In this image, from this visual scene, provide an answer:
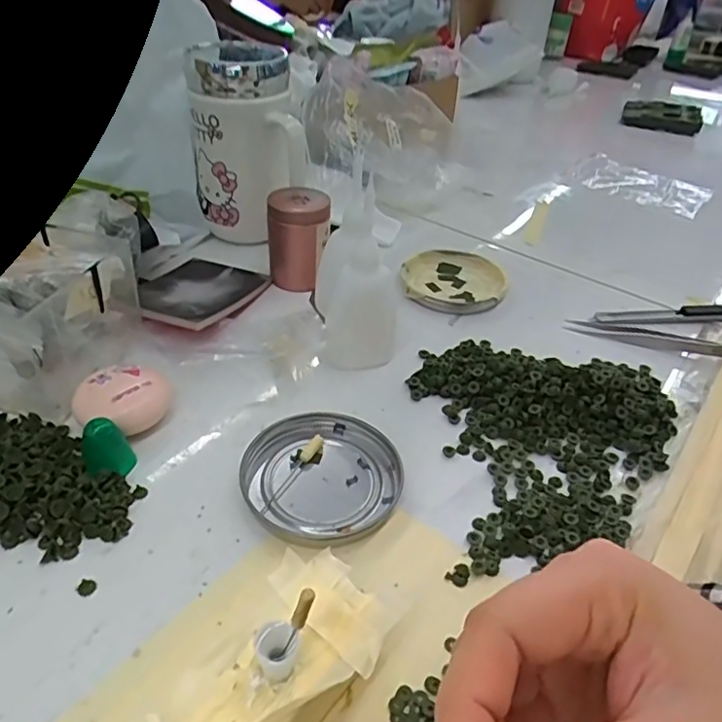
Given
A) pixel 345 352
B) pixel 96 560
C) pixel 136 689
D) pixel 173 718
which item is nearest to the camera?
pixel 173 718

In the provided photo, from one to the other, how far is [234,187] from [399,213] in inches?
6.50

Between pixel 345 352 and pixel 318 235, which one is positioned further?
pixel 318 235

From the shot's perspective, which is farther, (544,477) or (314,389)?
(314,389)

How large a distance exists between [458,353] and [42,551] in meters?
0.257

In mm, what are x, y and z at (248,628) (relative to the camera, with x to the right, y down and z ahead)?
(-39, 94, 205)

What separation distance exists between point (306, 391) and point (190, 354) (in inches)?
2.94

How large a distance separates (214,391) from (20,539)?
12.0cm

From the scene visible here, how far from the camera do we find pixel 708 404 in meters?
0.350

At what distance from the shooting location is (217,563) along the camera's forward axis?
0.260m

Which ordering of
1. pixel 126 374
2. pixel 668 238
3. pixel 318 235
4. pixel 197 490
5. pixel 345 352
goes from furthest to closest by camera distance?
pixel 668 238
pixel 318 235
pixel 345 352
pixel 126 374
pixel 197 490

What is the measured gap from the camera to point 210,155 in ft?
1.454

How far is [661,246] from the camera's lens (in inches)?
24.68

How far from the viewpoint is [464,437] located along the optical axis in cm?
32.3

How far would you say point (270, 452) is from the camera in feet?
1.008

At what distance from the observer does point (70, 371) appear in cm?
34.4

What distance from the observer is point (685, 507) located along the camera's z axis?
11.48 inches

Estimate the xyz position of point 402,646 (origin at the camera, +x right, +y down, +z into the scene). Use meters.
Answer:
(0.017, 0.115, 0.236)

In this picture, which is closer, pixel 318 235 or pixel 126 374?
pixel 126 374

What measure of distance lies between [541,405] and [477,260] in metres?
0.174

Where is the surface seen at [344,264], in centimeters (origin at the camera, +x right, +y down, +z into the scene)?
(-0.9, -5.7, 34.6)

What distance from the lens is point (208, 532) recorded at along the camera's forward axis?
0.893ft

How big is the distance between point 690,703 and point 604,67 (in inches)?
48.99
